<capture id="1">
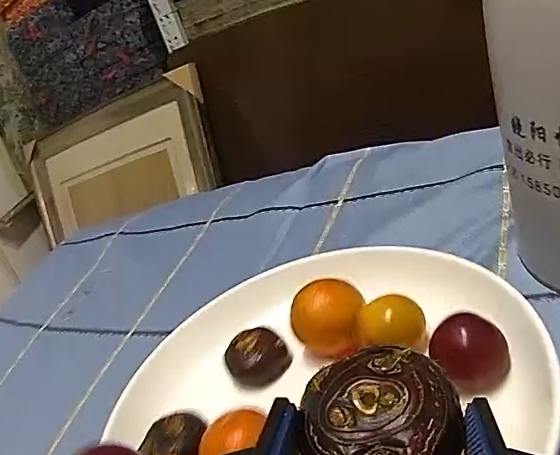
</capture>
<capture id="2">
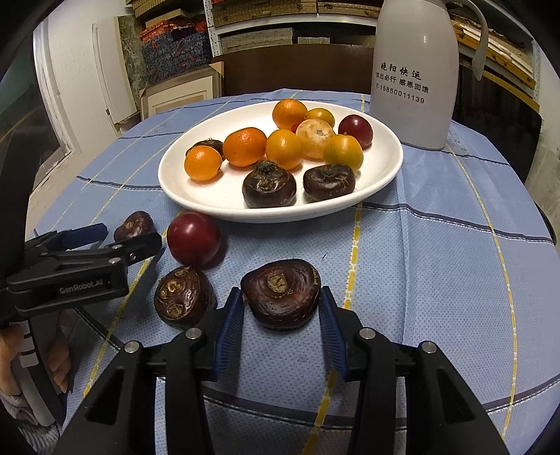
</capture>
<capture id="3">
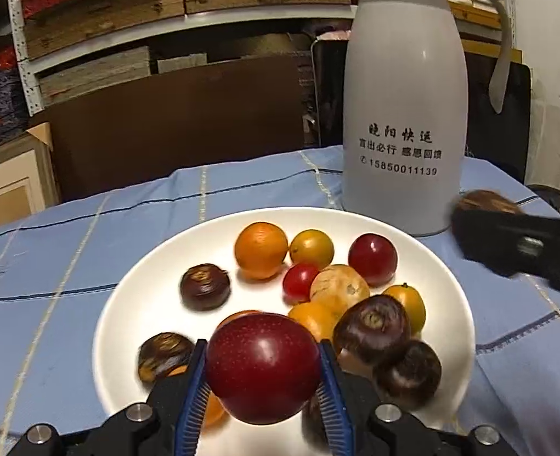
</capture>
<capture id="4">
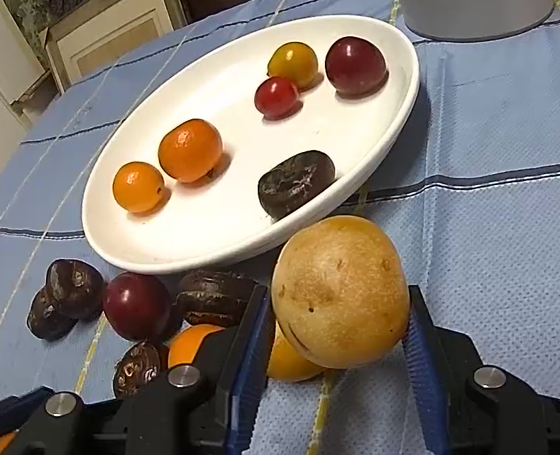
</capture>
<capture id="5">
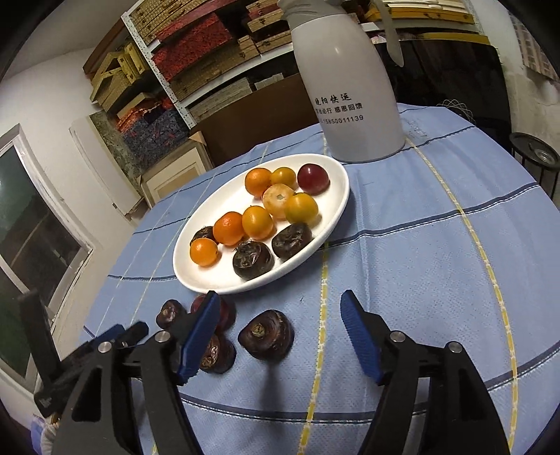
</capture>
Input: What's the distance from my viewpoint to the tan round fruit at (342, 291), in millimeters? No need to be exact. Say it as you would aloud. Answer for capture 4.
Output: One hundred two millimetres.
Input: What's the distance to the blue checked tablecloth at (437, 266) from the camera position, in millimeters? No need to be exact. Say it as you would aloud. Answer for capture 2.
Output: One hundred twenty-nine millimetres.
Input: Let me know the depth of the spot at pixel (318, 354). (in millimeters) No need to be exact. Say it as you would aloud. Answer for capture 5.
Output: One hundred forty-seven millimetres.
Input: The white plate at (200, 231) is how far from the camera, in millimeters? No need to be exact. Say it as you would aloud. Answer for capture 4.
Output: Two hundred fifty-seven millimetres.
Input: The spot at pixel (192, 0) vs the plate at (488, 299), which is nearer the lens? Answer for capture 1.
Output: The plate at (488, 299).
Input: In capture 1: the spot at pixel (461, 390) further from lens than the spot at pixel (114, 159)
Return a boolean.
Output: False
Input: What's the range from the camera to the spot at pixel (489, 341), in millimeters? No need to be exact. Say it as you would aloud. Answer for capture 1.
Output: Two hundred twenty-eight millimetres.
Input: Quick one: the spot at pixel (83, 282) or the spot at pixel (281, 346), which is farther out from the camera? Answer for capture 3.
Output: The spot at pixel (83, 282).
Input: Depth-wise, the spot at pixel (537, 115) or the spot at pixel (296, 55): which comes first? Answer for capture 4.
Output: The spot at pixel (537, 115).
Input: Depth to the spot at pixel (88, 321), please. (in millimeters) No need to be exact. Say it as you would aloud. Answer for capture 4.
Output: Two hundred sixty-one millimetres.
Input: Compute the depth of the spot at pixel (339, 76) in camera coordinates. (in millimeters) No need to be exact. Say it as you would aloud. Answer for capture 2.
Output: Seven hundred eighty-three millimetres.
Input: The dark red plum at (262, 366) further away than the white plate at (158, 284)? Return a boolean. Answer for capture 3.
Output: False
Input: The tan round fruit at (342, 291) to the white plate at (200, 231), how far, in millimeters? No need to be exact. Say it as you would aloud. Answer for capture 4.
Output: One hundred sixty-nine millimetres.
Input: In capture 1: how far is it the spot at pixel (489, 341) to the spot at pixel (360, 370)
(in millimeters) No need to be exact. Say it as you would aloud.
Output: One hundred forty-one millimetres.
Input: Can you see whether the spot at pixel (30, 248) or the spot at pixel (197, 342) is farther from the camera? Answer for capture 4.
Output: The spot at pixel (30, 248).
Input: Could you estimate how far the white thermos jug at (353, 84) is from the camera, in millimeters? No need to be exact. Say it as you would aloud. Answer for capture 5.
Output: Two hundred twenty-two millimetres.
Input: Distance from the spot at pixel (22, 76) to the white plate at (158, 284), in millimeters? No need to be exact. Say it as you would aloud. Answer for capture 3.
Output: One thousand seventy-nine millimetres.
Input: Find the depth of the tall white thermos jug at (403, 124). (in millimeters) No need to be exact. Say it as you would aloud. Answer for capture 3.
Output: Two hundred eighty-seven millimetres.
